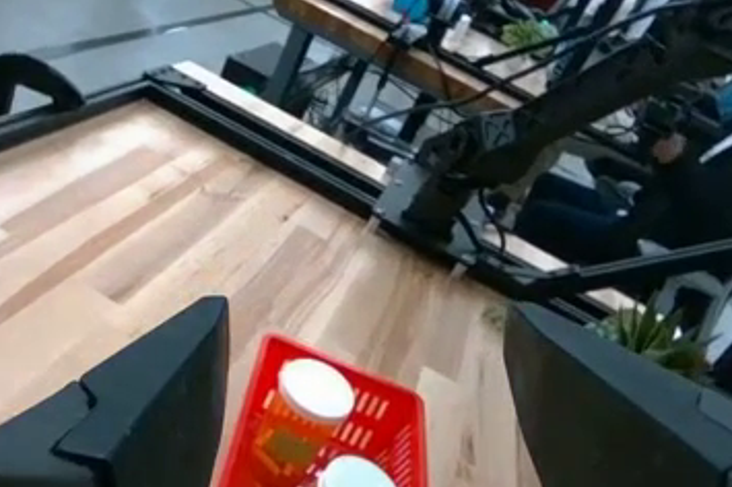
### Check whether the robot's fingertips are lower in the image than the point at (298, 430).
no

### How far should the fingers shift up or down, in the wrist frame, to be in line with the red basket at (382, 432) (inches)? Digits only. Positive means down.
8.9

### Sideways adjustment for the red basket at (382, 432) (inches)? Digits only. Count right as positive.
1.3

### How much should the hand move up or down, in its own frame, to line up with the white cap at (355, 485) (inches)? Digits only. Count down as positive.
7.2

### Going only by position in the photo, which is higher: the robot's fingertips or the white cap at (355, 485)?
the robot's fingertips

